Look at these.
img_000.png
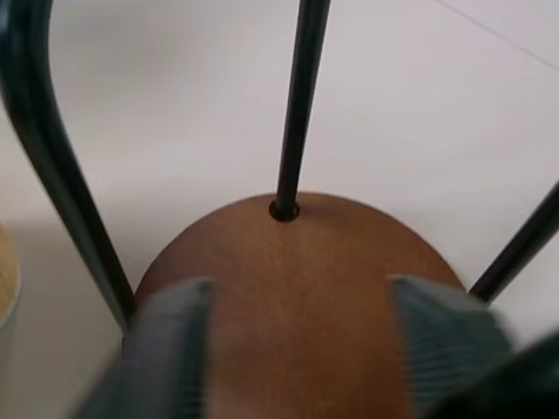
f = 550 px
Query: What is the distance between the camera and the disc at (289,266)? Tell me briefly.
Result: 173 mm.
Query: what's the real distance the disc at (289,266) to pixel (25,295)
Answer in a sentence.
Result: It comes to 84 mm.
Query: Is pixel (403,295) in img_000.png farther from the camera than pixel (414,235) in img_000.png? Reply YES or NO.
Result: NO
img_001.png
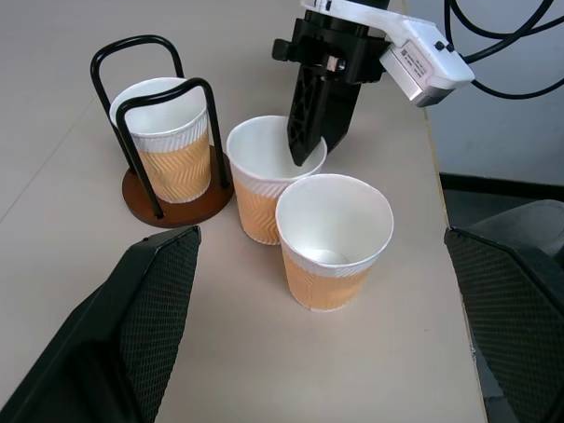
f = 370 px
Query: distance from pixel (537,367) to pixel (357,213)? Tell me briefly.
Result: ~185 mm
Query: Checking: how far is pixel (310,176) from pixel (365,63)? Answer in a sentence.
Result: That's roughly 77 mm.
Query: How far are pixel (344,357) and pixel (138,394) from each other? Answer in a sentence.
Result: It comes to 206 mm.
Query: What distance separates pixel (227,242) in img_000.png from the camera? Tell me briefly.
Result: Somewhere near 176 mm.
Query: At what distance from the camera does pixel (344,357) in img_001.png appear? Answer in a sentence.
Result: Pixel (344,357) in img_001.png sits about 249 mm away.
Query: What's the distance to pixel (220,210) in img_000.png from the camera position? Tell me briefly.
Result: Somewhere near 183 mm.
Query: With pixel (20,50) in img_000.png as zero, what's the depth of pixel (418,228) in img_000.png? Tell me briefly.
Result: By about 124 mm.
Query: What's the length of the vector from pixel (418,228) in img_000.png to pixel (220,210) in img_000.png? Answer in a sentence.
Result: It's about 66 mm.
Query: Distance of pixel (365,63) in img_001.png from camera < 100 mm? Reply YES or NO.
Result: NO
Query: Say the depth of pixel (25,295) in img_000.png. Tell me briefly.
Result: Close to 167 mm.
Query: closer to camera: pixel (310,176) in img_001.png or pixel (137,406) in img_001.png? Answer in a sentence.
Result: It's pixel (137,406) in img_001.png.
